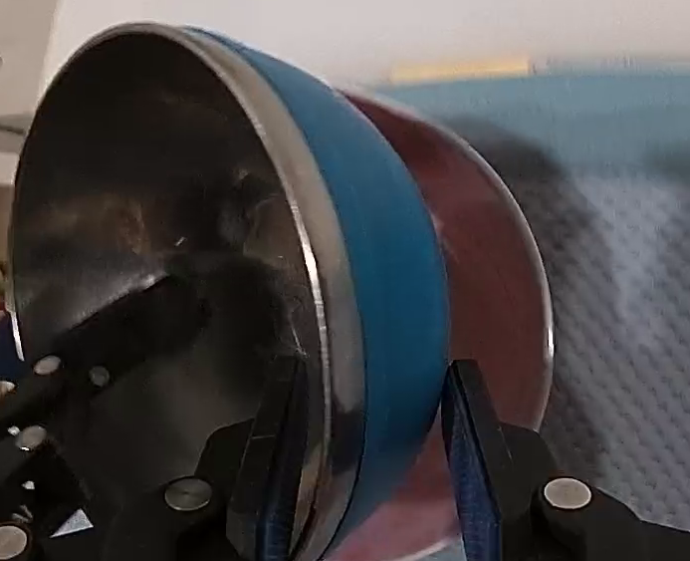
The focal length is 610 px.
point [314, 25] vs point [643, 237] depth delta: 6.9 cm
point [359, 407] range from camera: 9.6 cm
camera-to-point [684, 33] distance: 17.7 cm
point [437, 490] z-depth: 15.0 cm
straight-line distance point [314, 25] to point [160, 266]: 14.8 cm
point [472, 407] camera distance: 10.0 cm
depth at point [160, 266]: 16.7 cm
